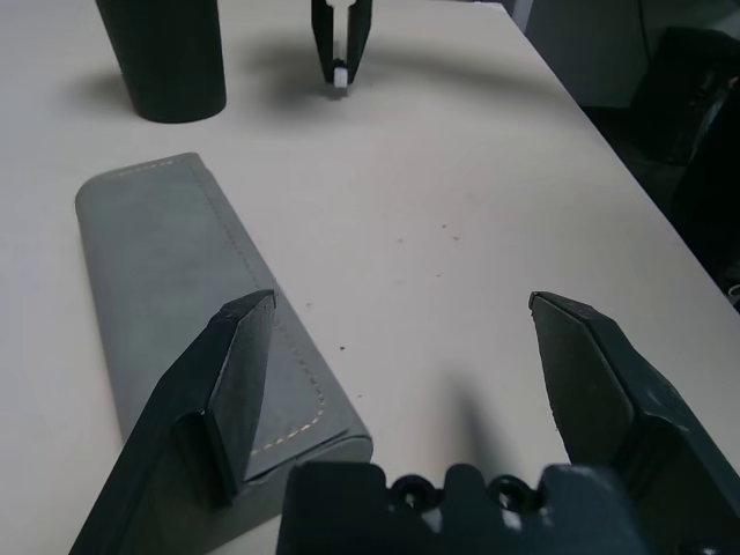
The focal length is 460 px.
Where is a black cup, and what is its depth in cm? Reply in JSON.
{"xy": [165, 41], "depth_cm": 25.5}
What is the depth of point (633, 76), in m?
2.16
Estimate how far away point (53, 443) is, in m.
0.13
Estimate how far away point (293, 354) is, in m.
0.13
